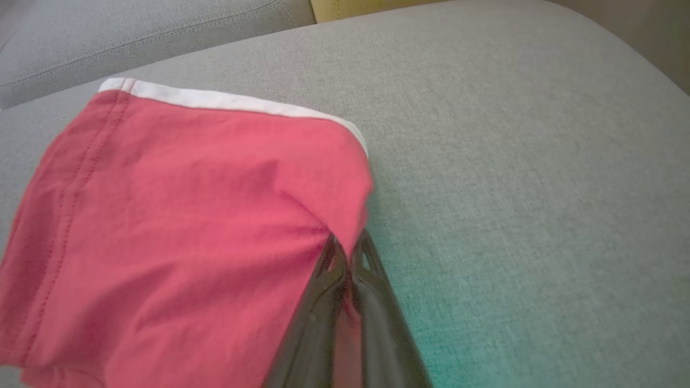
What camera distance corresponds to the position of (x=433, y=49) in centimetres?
23.4

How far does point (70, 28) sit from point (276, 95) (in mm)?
482

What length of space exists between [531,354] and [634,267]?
0.254ft

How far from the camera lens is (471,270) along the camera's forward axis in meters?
0.14

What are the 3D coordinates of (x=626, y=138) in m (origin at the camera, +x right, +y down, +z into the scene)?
(0.190, -0.052, 0.171)

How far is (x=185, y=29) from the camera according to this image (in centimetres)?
38.9

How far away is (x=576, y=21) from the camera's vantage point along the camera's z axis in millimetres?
260

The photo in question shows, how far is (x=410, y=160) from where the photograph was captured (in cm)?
17.3

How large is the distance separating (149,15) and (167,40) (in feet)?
0.17

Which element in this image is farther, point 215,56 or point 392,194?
point 215,56

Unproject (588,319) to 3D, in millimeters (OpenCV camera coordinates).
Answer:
(119, 51, 125)

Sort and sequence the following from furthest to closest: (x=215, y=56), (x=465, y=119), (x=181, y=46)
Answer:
(x=181, y=46)
(x=215, y=56)
(x=465, y=119)

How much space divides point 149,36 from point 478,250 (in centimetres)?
52.9

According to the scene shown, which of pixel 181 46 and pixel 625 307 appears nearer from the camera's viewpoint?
pixel 625 307

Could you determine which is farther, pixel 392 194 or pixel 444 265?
pixel 392 194

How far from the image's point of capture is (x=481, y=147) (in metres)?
0.17

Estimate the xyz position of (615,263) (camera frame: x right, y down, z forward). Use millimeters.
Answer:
(143, 26, 135)

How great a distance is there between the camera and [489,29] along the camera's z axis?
25.1 cm

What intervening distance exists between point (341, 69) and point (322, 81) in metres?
0.02

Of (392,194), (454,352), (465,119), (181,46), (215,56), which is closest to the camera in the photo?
(454,352)

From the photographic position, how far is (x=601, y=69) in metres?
0.21

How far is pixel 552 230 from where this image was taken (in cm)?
14.5

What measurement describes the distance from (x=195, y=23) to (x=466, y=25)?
0.38 meters
